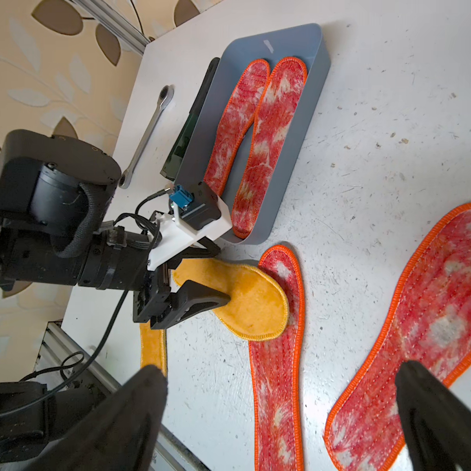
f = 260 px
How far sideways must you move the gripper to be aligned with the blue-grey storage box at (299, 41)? right 0.028 m
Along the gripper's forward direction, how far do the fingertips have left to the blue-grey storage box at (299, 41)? 0.351 m
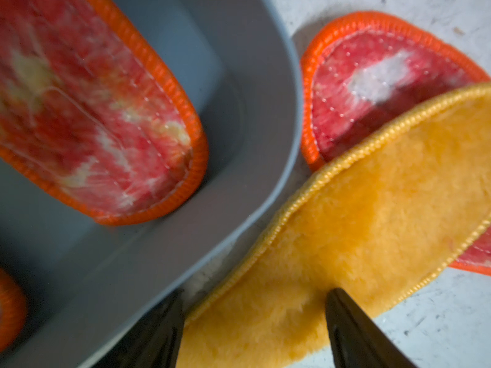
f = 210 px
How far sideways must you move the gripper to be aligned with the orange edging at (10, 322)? left 0.090 m
